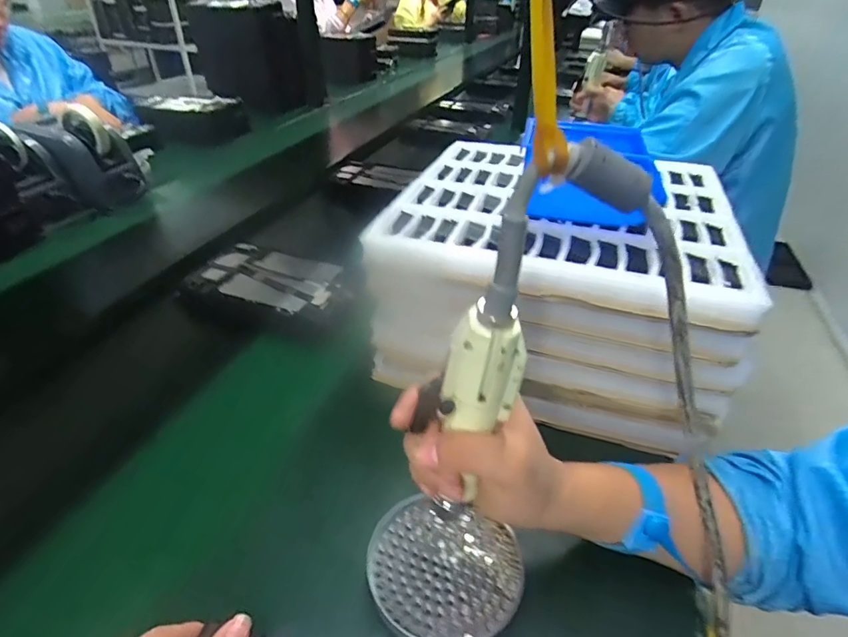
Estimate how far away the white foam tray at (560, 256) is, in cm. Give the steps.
Opposite edges: (360, 235), (763, 277)
Physical size ≈ 45.1 cm
Size in the image = √((763 − 360)² + (277 − 235)²) = 405 px
Focal length ≈ 470 px
Depth = focal length × physical size / size in the image = 470 × 45.1 / 405 = 52.3 cm
